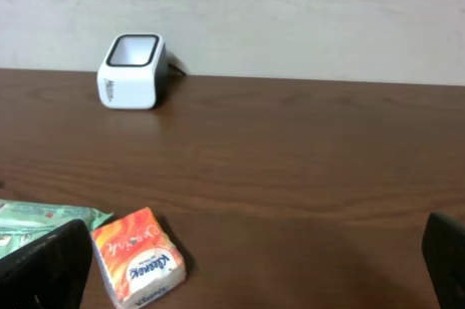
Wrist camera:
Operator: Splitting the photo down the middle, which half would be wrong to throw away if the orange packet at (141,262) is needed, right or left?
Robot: left
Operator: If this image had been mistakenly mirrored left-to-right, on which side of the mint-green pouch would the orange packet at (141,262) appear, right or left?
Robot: left
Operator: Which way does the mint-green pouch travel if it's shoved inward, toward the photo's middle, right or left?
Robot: right
